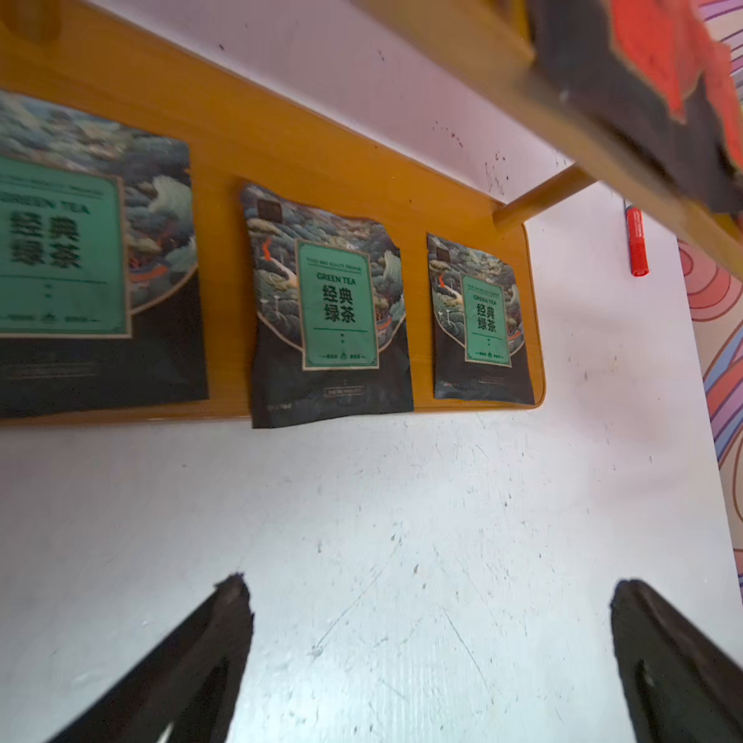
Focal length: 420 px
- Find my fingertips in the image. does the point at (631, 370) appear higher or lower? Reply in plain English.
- In the image, the point at (631, 370) appears higher than the fingertips.
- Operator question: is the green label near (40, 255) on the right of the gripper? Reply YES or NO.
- NO
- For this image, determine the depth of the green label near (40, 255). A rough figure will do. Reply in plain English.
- Along the camera's viewing axis, the green label near (40, 255) is 0.12 m out.
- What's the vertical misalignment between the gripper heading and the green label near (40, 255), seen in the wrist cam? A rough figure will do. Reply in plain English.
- In the wrist view, the vertical jog that puts the tool tip in line with the green label near (40, 255) is 0.06 m up.
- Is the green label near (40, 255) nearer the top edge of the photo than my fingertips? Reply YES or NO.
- YES.
